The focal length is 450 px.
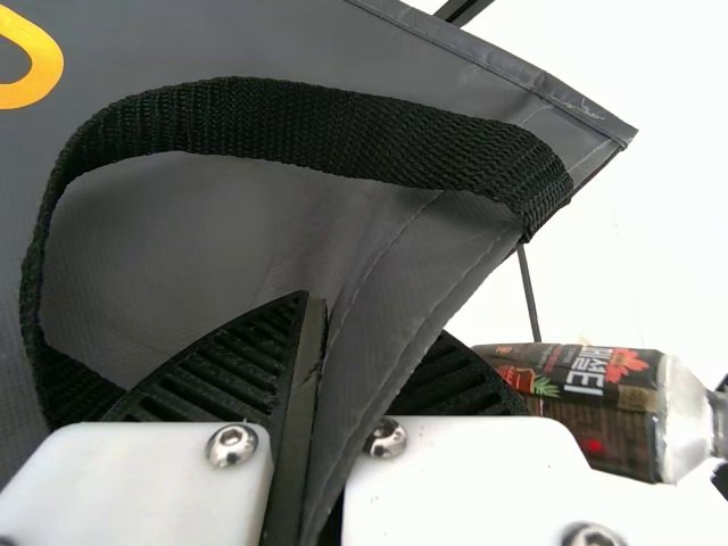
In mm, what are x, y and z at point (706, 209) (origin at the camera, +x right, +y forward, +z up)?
(507, 649, 83)

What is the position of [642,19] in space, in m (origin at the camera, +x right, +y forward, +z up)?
(0.294, 0.464, 0.260)

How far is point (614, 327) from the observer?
2.251ft

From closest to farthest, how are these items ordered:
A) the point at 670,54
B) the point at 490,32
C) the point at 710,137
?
the point at 490,32 < the point at 670,54 < the point at 710,137

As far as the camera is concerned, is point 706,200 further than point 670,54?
Yes

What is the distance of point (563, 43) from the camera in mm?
486

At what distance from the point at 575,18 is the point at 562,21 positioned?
0.49 inches

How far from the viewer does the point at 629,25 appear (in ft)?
1.54

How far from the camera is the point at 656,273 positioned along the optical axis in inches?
27.95

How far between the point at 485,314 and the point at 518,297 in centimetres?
7.0

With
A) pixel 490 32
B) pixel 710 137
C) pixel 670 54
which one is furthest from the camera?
pixel 710 137

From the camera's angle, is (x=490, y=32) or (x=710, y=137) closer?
(x=490, y=32)

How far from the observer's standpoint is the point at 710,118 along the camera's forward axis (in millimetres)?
642

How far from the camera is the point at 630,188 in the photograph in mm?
737

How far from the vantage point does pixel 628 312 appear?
2.378 feet

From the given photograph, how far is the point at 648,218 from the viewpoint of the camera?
0.72 metres

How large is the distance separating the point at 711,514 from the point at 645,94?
620mm

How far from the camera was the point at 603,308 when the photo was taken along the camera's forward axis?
2.218ft

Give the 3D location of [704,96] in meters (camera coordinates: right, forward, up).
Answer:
(0.502, 0.647, 0.250)

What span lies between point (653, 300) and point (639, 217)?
138mm

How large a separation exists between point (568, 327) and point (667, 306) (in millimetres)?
223

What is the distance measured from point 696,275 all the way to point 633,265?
0.308 ft
